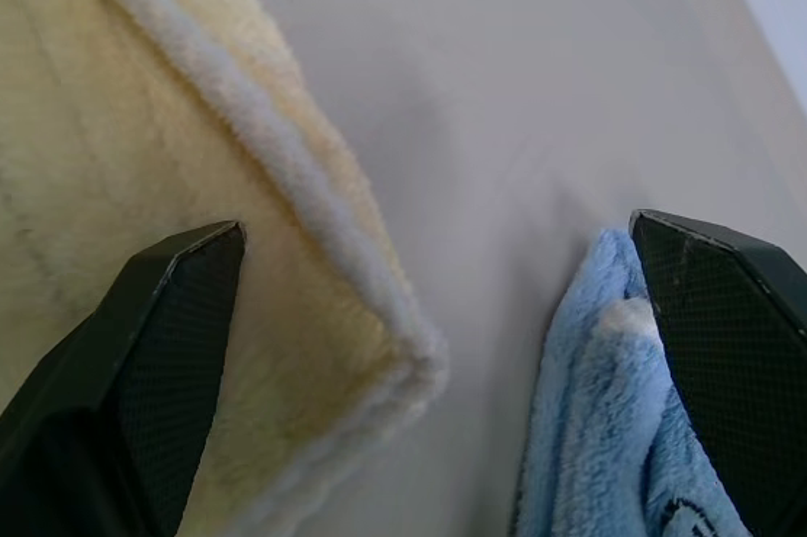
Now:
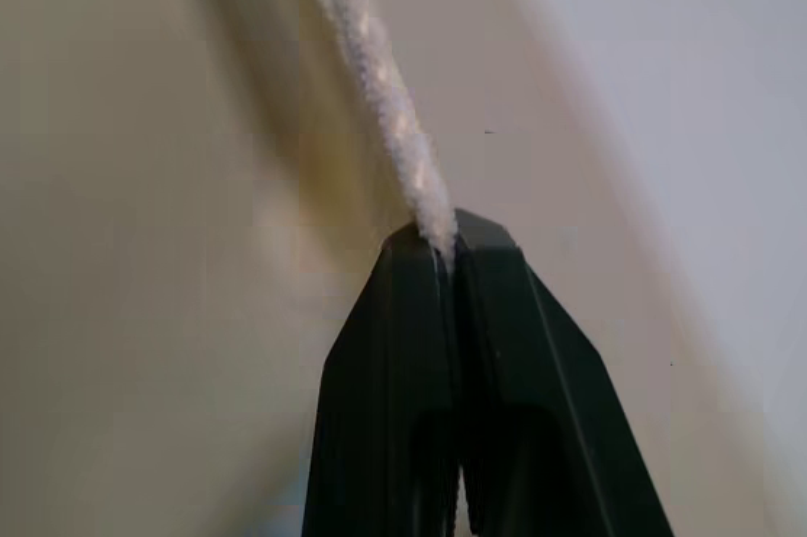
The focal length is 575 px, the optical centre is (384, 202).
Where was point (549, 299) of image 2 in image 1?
on the gripper
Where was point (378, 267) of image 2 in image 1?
on the gripper
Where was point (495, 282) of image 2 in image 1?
on the gripper
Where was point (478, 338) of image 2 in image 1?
on the gripper
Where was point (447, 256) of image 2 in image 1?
on the gripper
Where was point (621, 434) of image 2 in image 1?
on the gripper
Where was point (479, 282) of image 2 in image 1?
on the gripper
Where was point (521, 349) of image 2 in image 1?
on the gripper
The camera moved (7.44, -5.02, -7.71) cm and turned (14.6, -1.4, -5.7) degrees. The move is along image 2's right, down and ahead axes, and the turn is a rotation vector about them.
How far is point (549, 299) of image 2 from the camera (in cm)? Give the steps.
Match in image 1: it moves with the camera, so can't triangulate
Estimated depth ≈ 7.0 cm
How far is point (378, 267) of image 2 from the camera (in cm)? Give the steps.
Match in image 1: it moves with the camera, so can't triangulate
Estimated depth ≈ 7.4 cm
